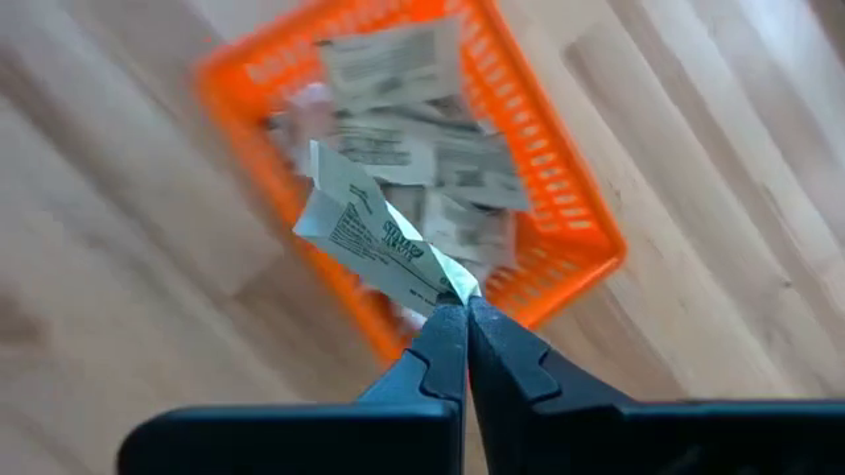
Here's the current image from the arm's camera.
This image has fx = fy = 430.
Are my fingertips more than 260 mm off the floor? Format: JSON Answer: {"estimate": false}
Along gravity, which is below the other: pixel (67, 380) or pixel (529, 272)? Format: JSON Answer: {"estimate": "pixel (67, 380)"}
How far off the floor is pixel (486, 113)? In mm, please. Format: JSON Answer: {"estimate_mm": 22}
